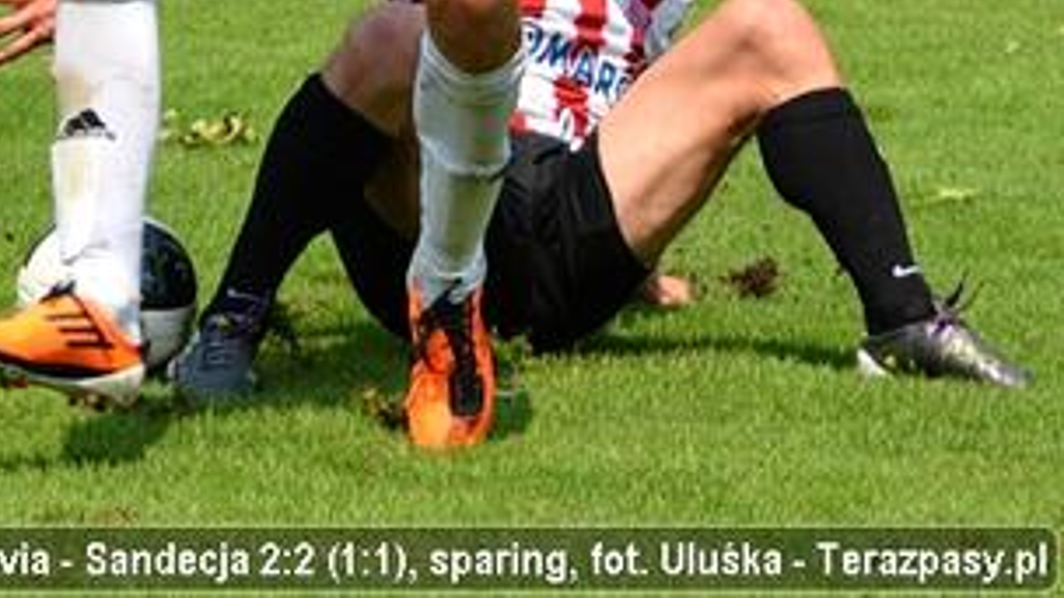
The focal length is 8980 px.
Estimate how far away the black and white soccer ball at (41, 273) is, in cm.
1396.8
